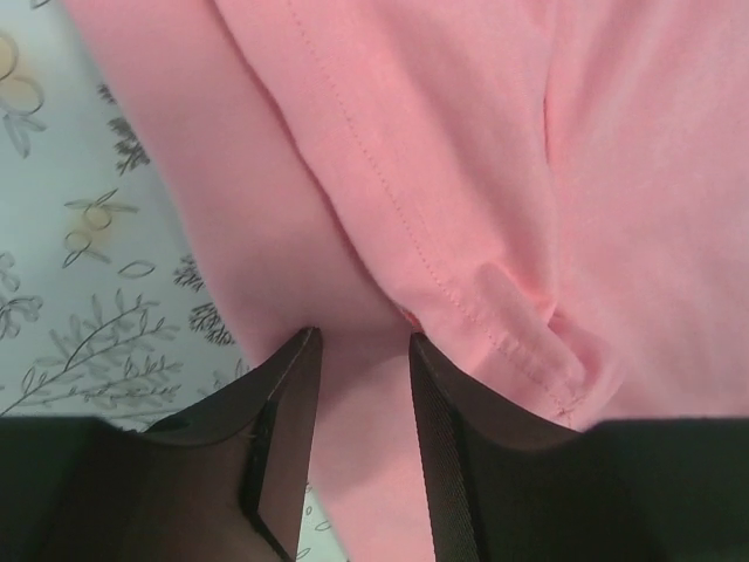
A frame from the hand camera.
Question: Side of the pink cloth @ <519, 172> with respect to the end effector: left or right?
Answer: right

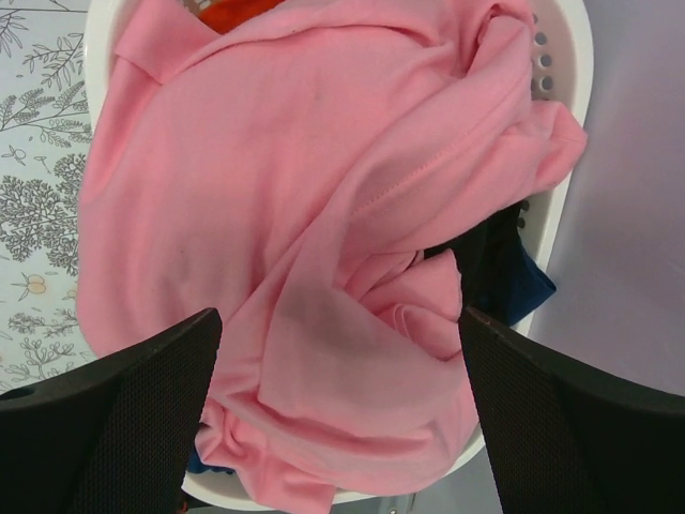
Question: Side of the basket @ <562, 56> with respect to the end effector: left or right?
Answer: right

